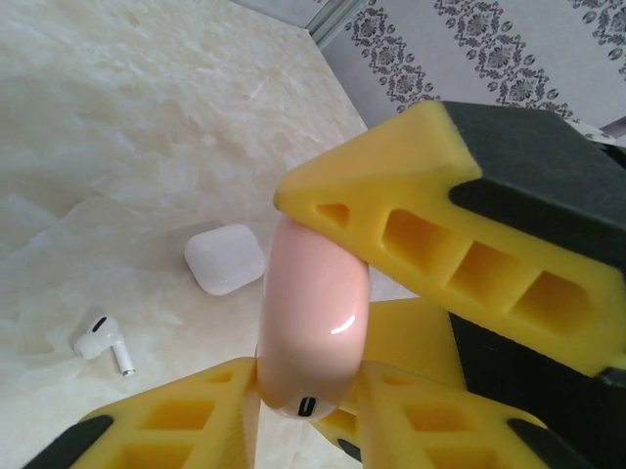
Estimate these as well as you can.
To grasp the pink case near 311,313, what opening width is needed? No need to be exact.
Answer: Approx. 2 centimeters.
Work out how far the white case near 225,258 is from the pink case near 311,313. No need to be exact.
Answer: Approx. 20 centimeters.
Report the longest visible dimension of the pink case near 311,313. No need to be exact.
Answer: Approx. 4 centimeters.
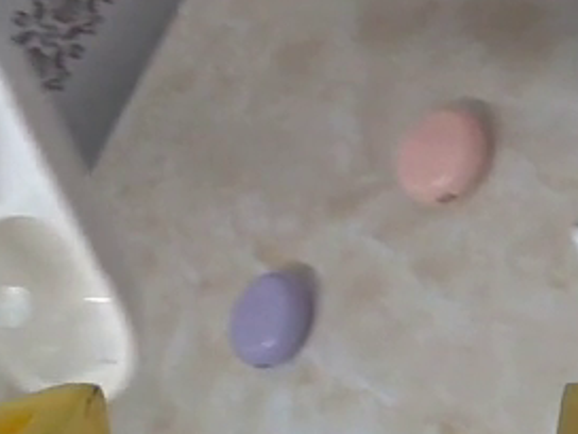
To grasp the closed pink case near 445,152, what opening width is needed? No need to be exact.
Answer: Approx. 5 centimeters.
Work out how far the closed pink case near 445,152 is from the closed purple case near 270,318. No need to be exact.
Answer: Approx. 13 centimeters.
